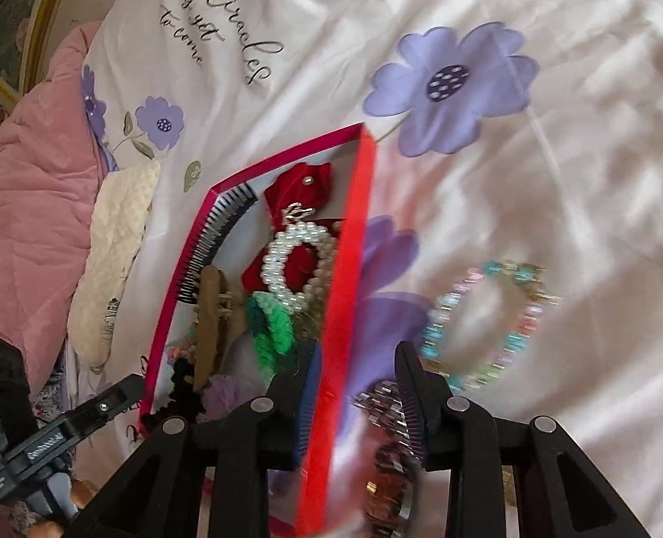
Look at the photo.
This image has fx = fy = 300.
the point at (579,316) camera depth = 10 centimeters
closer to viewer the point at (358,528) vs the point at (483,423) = The point at (483,423)
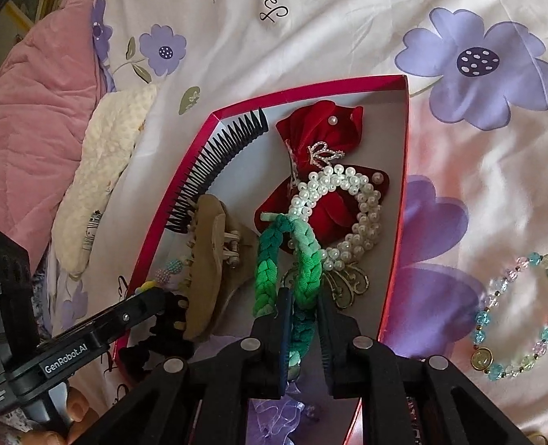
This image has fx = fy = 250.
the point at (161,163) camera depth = 34 centimeters
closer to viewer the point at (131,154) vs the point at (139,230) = The point at (139,230)
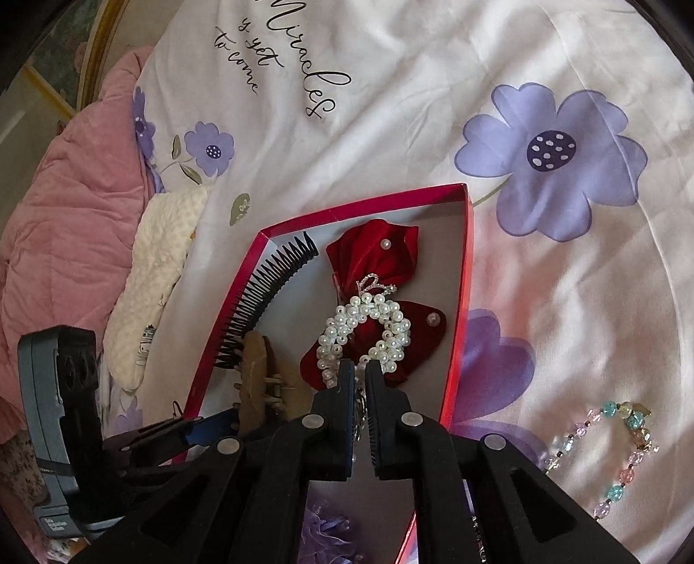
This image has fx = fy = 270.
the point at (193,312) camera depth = 34 centimeters
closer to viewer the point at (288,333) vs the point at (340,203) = The point at (288,333)
